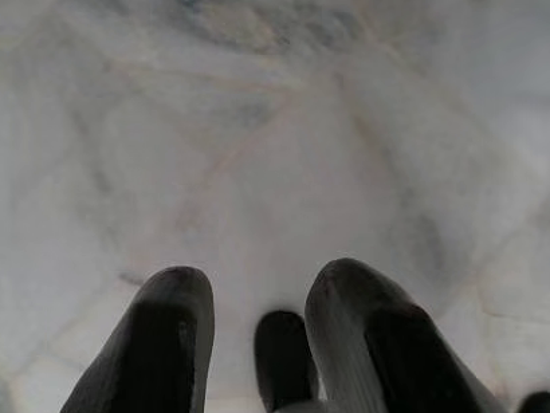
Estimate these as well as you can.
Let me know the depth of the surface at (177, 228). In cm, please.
68.7 centimeters.

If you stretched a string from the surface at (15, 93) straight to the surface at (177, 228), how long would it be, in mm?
298 millimeters.

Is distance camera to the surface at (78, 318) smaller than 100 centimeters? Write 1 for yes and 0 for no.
1

